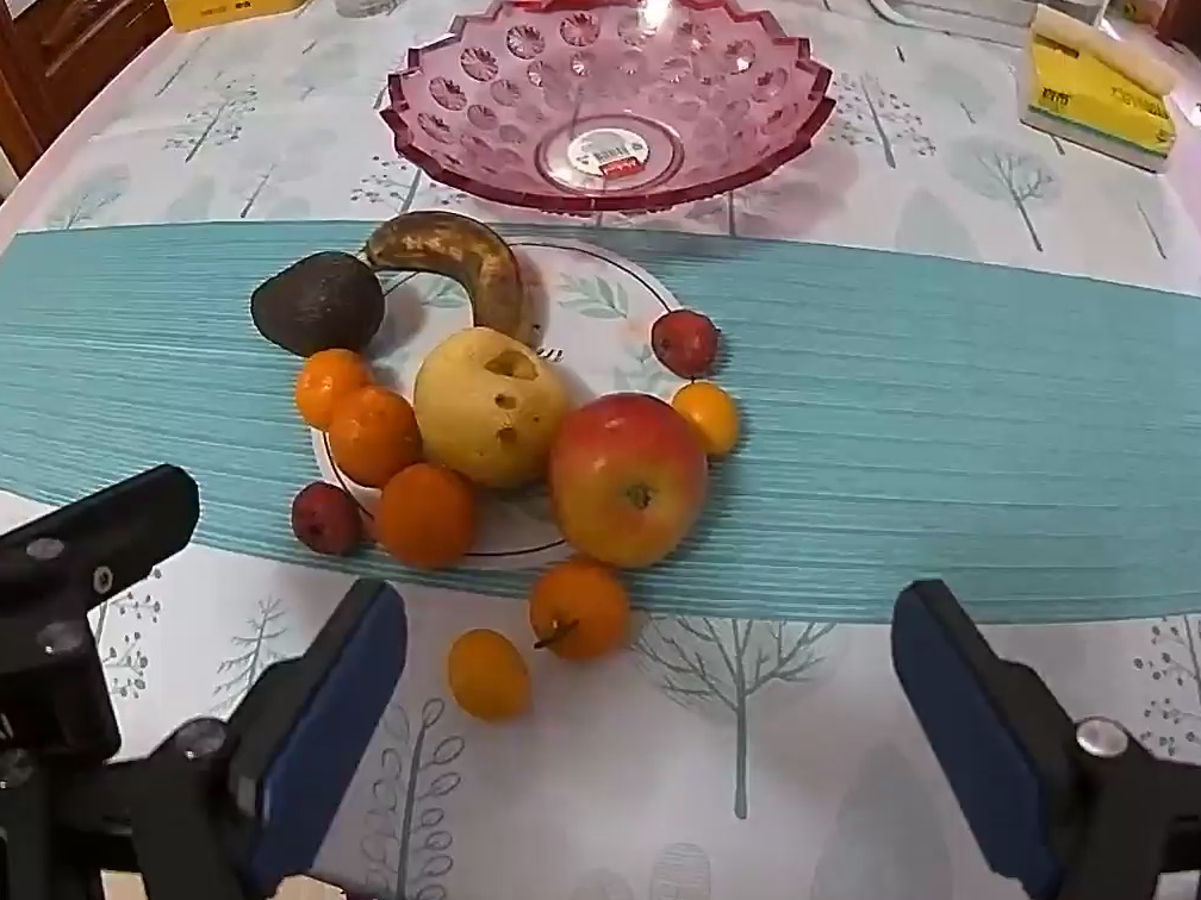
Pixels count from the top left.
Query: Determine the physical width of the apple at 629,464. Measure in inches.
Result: around 2.4 inches
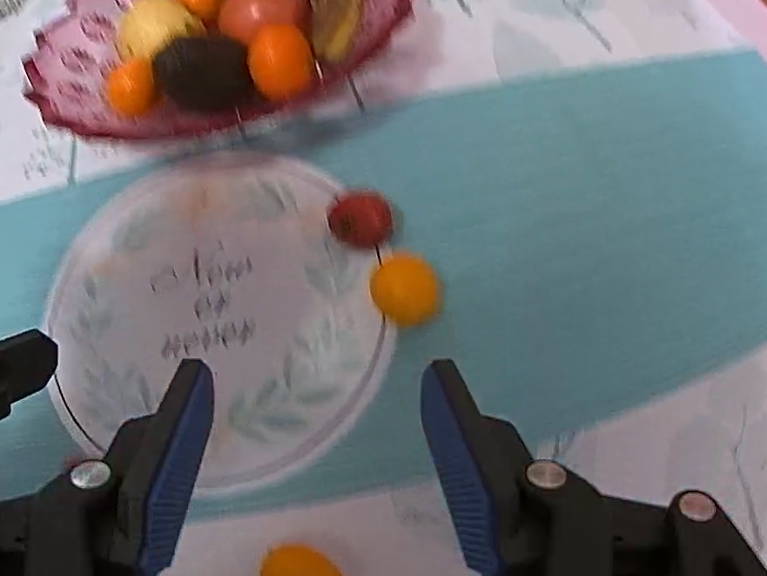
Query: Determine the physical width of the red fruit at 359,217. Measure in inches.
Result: around 1.3 inches
